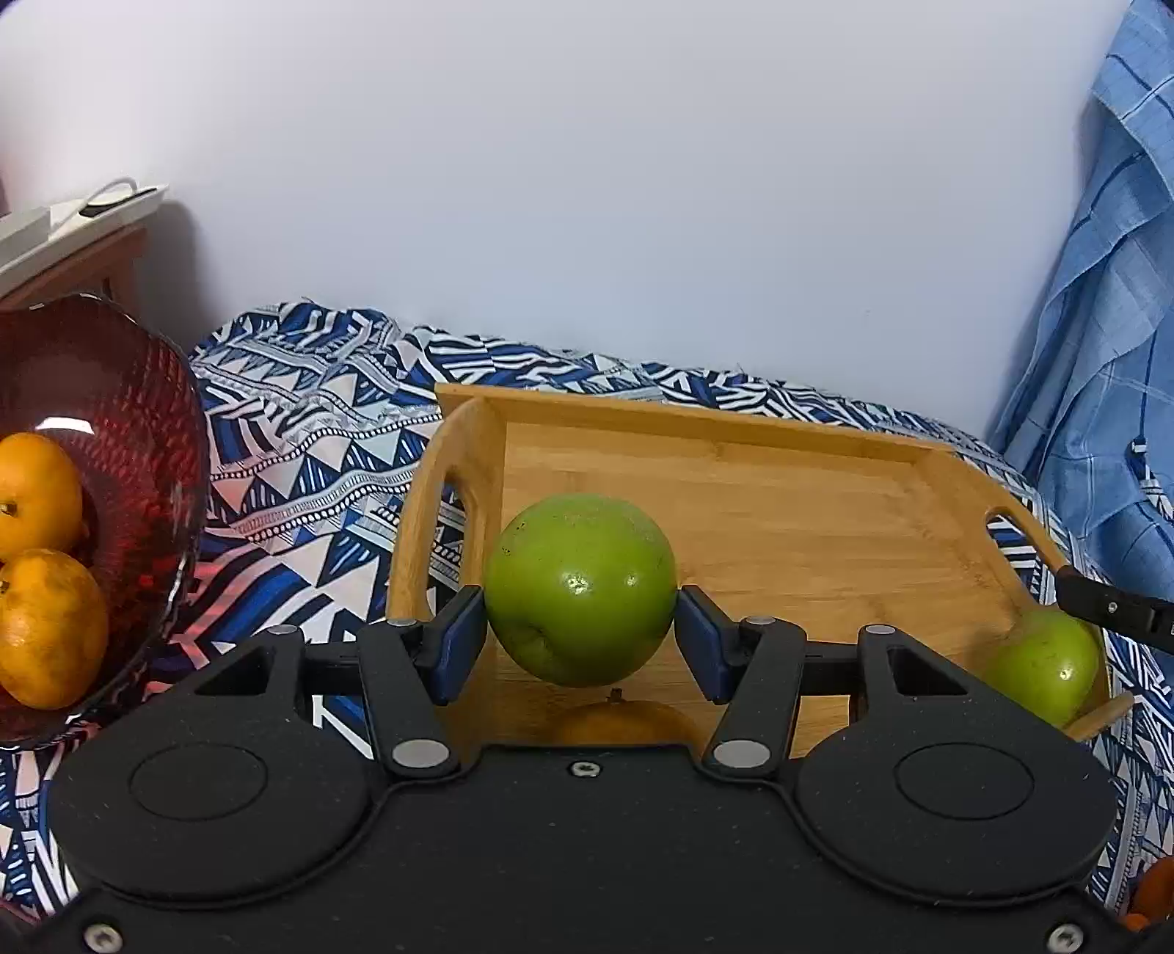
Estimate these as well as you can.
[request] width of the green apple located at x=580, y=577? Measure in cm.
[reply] Probably around 4.9 cm.
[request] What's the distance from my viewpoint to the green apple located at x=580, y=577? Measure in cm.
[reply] Roughly 12.7 cm from the viewpoint.
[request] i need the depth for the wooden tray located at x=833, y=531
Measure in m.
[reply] I'd say 0.274 m.
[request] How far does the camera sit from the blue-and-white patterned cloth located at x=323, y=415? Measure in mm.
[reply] 297 mm, roughly.
